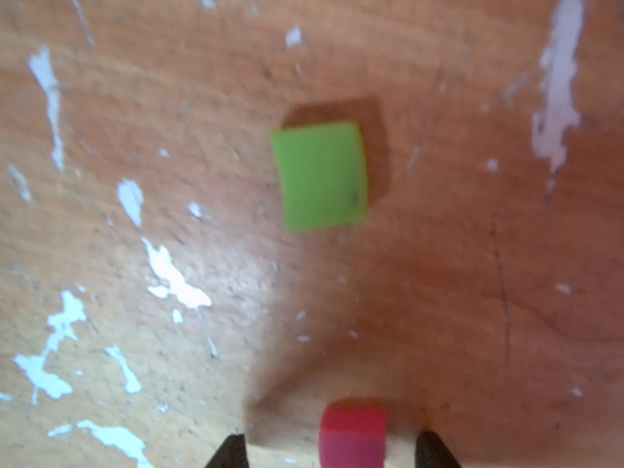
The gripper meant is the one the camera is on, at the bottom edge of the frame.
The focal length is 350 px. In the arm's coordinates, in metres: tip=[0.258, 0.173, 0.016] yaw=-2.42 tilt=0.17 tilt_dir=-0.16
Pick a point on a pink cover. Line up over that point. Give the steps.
Pink cover: pixel (352, 449)
Where the gripper would land: (334, 453)
Error right in the image ≈ 0.005 m
Error up in the image ≈ 0.006 m
Image right, in the arm's axes = (cos(yaw), sin(yaw)) = (cos(-2.42), sin(-2.42)) = (-0.751, -0.661)
Image up, in the arm's axes = (-sin(yaw), cos(yaw)) = (0.661, -0.751)
Move = error right × image right + error up × image up = 0.005 × (-0.751, -0.661) + 0.006 × (0.661, -0.751) = (0.000, -0.008) m
New position = tip + move = (0.258, 0.173) + (0.000, -0.008) = (0.258, 0.165) m
Length of the move = √(0.000² + (-0.008)²) = 0.008 m
Lined up already (within 0.02 m)? 0.008 < 0.02, so yes
